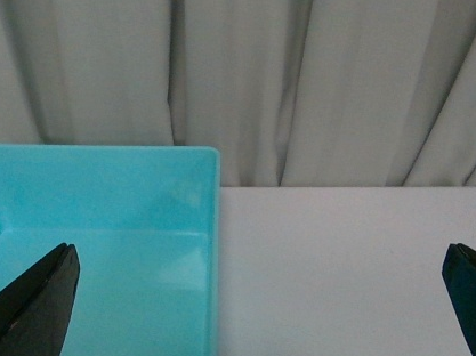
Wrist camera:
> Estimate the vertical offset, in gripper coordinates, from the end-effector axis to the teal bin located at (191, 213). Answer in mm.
219 mm down
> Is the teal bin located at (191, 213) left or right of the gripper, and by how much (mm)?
31 mm left
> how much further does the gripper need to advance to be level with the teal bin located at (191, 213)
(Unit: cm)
29.5 cm
